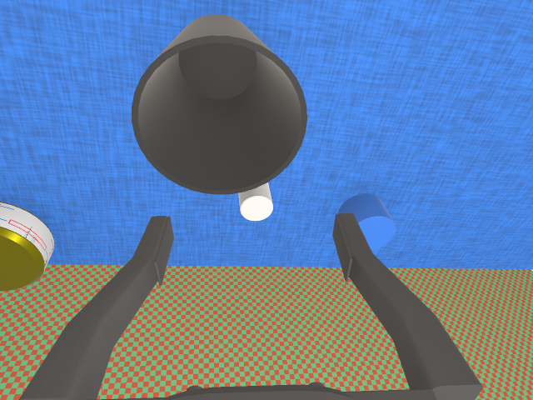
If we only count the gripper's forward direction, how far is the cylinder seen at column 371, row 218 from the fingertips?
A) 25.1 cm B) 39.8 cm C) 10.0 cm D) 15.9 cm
C
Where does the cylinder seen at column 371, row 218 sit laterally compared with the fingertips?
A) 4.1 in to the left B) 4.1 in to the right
B
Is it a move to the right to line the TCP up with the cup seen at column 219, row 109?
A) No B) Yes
A
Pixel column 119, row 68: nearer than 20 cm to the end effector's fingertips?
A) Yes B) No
A
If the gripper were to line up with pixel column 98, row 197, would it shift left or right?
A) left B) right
A
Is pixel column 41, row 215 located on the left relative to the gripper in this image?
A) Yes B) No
A
